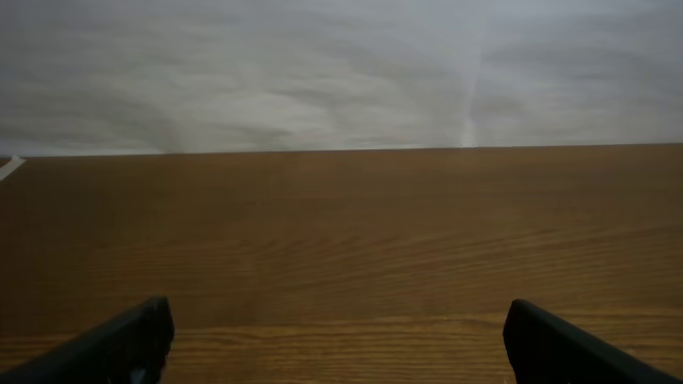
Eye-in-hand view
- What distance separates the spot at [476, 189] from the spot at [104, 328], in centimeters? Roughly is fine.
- 52 cm
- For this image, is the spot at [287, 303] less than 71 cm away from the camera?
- yes
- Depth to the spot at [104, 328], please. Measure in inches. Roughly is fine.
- 3 in
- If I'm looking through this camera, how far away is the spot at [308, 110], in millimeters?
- 613 mm
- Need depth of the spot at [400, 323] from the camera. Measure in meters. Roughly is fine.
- 0.31 m
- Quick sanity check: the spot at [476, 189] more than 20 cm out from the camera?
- yes
